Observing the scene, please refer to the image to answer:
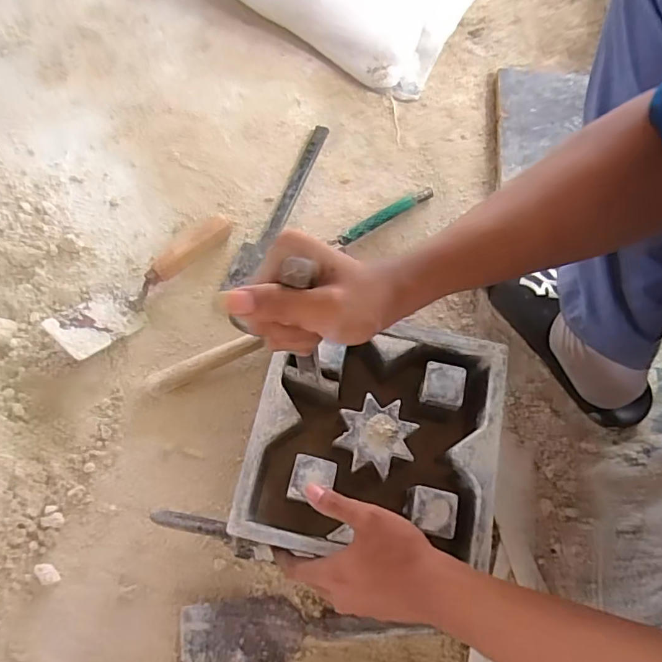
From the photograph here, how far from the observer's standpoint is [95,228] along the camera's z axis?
69.3 cm

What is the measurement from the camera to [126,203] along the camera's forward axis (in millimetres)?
709

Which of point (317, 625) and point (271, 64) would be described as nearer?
point (317, 625)

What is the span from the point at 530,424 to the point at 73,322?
0.573 m

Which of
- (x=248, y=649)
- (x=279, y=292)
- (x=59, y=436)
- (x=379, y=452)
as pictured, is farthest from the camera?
(x=59, y=436)

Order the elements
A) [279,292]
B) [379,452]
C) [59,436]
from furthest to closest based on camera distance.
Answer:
[59,436] > [379,452] > [279,292]

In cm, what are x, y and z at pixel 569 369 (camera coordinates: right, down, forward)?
(28.2, 4.6, 57.2)

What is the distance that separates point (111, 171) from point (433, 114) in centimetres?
51.3

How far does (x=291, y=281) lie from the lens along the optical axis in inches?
11.31

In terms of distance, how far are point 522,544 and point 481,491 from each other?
160 mm

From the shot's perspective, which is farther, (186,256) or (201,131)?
(201,131)

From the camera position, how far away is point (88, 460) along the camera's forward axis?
57.0 centimetres

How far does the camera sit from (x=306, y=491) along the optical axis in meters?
0.428

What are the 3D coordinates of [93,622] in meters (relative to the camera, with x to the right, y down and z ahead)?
(-0.252, 0.310, 0.507)

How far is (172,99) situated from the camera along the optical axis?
780 millimetres

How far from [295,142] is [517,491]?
58.7 centimetres

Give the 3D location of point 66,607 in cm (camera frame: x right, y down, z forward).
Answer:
(-28.5, 29.7, 51.4)

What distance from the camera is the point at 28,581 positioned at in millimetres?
525

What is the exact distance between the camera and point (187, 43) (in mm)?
822

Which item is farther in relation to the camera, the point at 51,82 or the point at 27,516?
the point at 51,82

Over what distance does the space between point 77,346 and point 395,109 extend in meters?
0.594

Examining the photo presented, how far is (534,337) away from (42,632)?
655mm

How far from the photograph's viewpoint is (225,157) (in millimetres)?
737
